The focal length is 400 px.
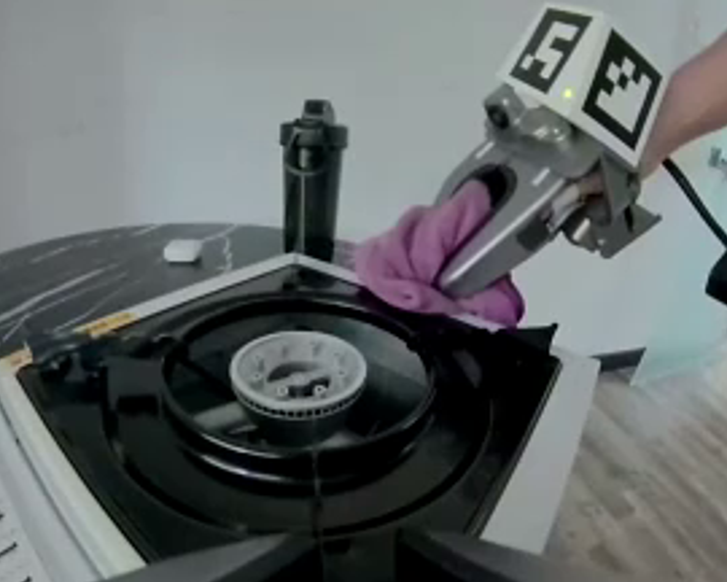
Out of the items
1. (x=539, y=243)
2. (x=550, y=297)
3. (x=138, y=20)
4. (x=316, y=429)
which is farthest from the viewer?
(x=550, y=297)

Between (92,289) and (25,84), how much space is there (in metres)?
0.668

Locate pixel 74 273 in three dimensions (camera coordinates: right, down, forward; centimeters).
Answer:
(-39.1, -3.1, 48.4)

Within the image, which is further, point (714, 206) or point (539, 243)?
point (714, 206)

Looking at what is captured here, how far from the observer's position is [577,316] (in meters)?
1.547

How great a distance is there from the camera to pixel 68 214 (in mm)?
845

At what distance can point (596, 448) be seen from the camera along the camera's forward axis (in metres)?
1.297

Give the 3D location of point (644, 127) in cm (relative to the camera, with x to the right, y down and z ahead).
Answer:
(16.6, -10.0, 20.8)

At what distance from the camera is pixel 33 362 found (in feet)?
0.575

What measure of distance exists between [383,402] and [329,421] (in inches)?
1.17

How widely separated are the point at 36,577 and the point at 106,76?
3.265 ft

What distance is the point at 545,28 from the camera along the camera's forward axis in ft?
0.727

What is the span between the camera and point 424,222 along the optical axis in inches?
10.39

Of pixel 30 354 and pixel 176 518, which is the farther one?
pixel 30 354

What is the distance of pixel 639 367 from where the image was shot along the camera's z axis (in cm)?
176.3

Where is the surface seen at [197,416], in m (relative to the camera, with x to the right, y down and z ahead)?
(-0.073, 0.054, 0.165)

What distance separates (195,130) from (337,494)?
0.948 metres

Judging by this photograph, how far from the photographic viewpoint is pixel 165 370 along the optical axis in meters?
0.173

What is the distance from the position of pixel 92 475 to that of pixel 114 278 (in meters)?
0.426

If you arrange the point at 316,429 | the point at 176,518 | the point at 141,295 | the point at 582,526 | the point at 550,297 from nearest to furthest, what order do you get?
the point at 176,518
the point at 316,429
the point at 141,295
the point at 582,526
the point at 550,297

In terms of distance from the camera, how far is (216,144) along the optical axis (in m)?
0.904

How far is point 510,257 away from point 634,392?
1.867m

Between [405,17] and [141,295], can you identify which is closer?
[141,295]
